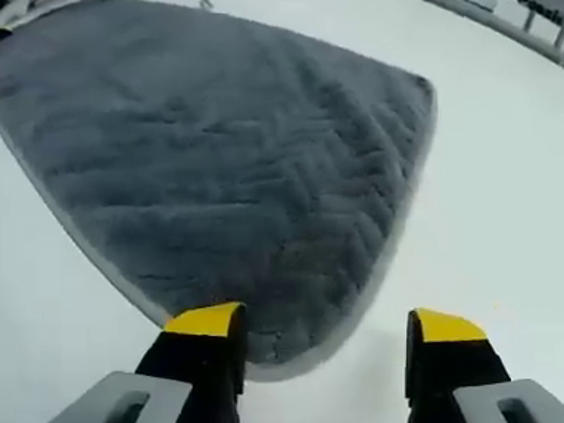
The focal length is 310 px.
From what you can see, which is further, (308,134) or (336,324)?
(308,134)

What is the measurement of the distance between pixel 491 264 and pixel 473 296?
1.13 inches

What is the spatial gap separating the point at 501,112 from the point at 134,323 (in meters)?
0.391

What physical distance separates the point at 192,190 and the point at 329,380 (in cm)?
11.6

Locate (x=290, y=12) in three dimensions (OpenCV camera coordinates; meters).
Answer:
(0.008, -0.309, 0.416)

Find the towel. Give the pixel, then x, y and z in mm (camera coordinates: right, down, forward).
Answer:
(211,148), at (-45, -39, 189)

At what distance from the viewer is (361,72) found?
0.931 ft

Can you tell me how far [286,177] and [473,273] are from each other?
12.1cm

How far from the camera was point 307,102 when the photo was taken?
23.4cm

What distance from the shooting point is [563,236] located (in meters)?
0.167

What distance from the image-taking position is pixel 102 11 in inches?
15.34

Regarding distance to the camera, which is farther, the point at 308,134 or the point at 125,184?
the point at 308,134

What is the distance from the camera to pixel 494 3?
1.389m

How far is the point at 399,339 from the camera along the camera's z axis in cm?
12.5

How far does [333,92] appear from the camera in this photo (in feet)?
0.821

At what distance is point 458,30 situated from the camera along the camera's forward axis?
1.773ft

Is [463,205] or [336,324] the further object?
[463,205]

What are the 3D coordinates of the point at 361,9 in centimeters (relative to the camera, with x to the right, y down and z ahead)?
(14.8, -38.7, 49.6)
